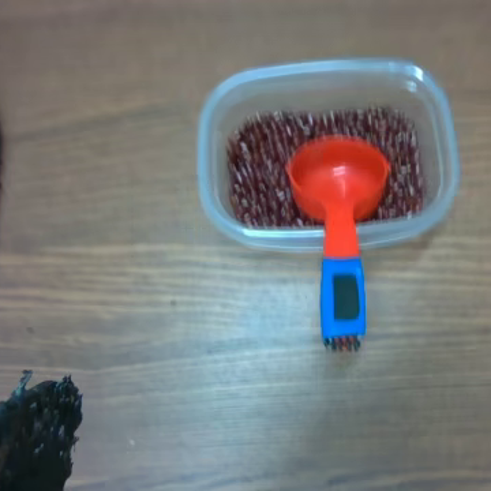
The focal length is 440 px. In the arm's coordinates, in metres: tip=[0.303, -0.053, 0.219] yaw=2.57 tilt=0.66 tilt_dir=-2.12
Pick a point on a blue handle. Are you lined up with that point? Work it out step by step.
Blue handle: pixel (343, 287)
Spot straight below the gripper: (303, 365)
Offset right in the picture ~ 0.021 m
Offset up in the picture ~ 0.045 m
Picture right, in the arm's axes = (cos(yaw), sin(yaw)) = (cos(2.57), sin(2.57)) = (-0.841, 0.541)
Picture up, in the arm's axes = (-sin(yaw), cos(yaw)) = (-0.541, -0.841)
Move = offset right * picture right + offset up * picture up = 0.021 * (-0.841, 0.541) + 0.045 * (-0.541, -0.841) = (-0.042, -0.026) m
New position = tip + move = (0.303, -0.053) + (-0.042, -0.026) = (0.261, -0.079) m
Distance to move = sqrt((-0.042)**2 + (-0.026)**2) = 0.049 m
Lined up (within 0.02 m)? 0.049 >= 0.02, so no
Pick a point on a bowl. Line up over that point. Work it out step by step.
Bowl: pixel (330, 83)
Spot straight below the gripper: (303, 365)
Offset right in the picture ~ 0.017 m
Offset up in the picture ~ 0.184 m
Picture right, in the arm's axes = (cos(yaw), sin(yaw)) = (cos(2.57), sin(2.57)) = (-0.841, 0.541)
Picture up, in the arm's axes = (-sin(yaw), cos(yaw)) = (-0.541, -0.841)
Move = offset right * picture right + offset up * picture up = 0.017 * (-0.841, 0.541) + 0.184 * (-0.541, -0.841) = (-0.114, -0.146) m
New position = tip + move = (0.303, -0.053) + (-0.114, -0.146) = (0.189, -0.199) m
Distance to move = sqrt((-0.114)**2 + (-0.146)**2) = 0.185 m
Lined up before moving (within 0.02 m)? 0.185 >= 0.02, so no
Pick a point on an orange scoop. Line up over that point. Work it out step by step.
Orange scoop: pixel (338, 168)
Spot straight below the gripper: (303, 365)
Offset right in the picture ~ 0.025 m
Offset up in the picture ~ 0.139 m
Picture right, in the arm's axes = (cos(yaw), sin(yaw)) = (cos(2.57), sin(2.57)) = (-0.841, 0.541)
Picture up, in the arm's axes = (-sin(yaw), cos(yaw)) = (-0.541, -0.841)
Move = offset right * picture right + offset up * picture up = 0.025 * (-0.841, 0.541) + 0.139 * (-0.541, -0.841) = (-0.096, -0.103) m
New position = tip + move = (0.303, -0.053) + (-0.096, -0.103) = (0.207, -0.156) m
Distance to move = sqrt((-0.096)**2 + (-0.103)**2) = 0.141 m
Lined up before moving (within 0.02 m)? 0.141 >= 0.02, so no
